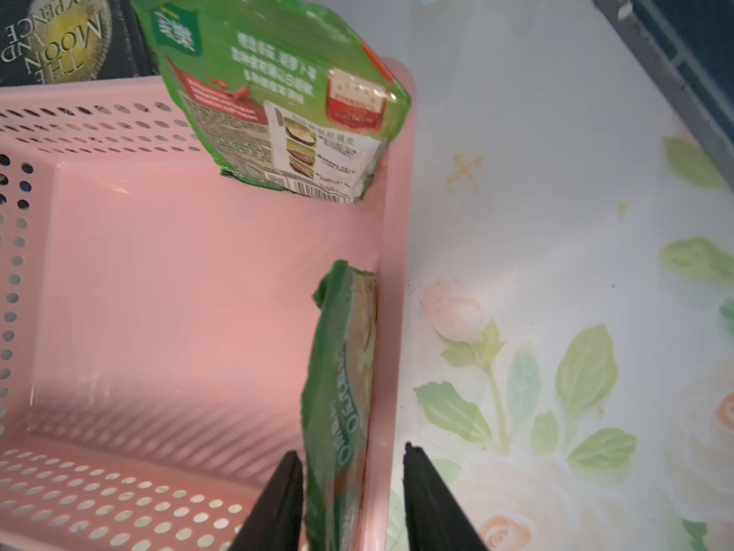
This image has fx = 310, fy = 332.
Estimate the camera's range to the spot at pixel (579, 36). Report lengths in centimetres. 22.1 centimetres from the camera.
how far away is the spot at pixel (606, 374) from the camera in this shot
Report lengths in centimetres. The camera is 20.1 centimetres from the spot at pixel (606, 374).
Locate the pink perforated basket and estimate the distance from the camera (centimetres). (139, 287), 24.9 centimetres
